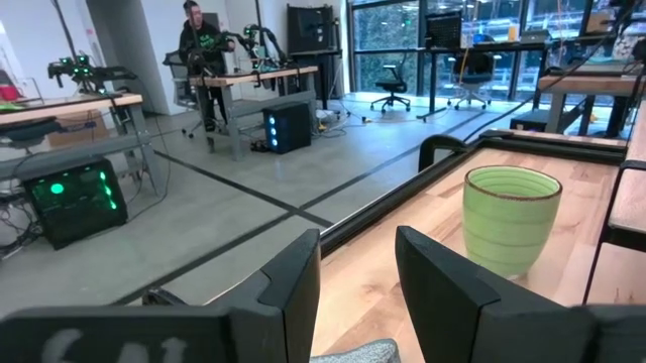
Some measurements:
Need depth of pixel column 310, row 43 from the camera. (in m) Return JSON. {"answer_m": 4.15}
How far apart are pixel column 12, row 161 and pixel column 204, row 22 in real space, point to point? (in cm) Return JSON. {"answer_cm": 292}
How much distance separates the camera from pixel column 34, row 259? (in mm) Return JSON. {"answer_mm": 2050}
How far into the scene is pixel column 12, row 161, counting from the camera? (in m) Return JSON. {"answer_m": 2.06}
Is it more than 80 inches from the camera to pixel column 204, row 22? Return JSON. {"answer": true}
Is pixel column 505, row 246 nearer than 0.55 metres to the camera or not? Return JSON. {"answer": true}
